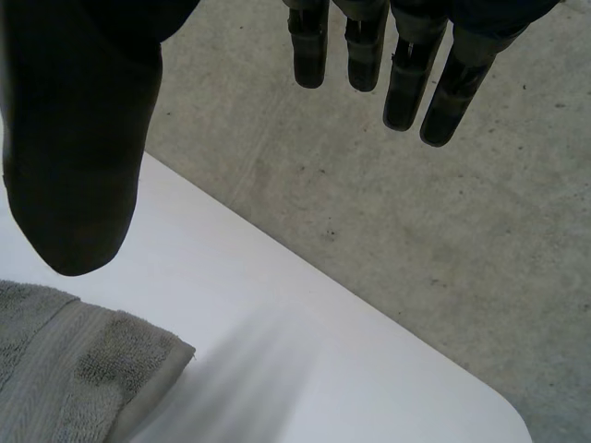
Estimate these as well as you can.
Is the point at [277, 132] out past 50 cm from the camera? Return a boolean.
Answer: True
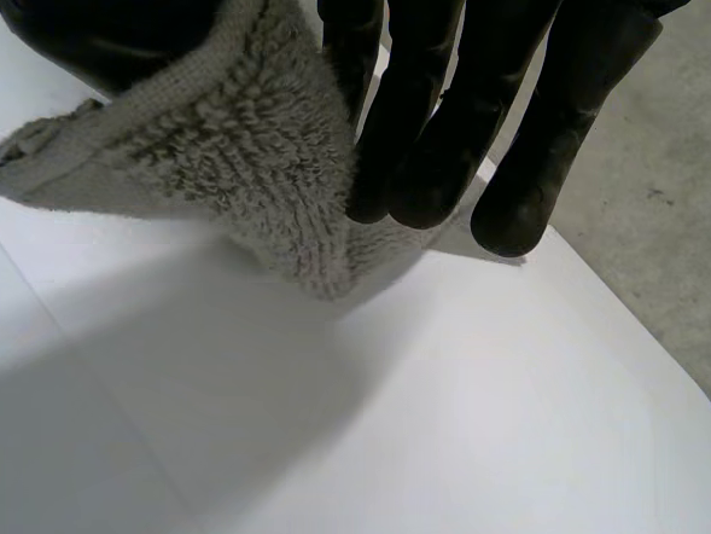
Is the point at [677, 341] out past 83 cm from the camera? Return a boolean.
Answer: False
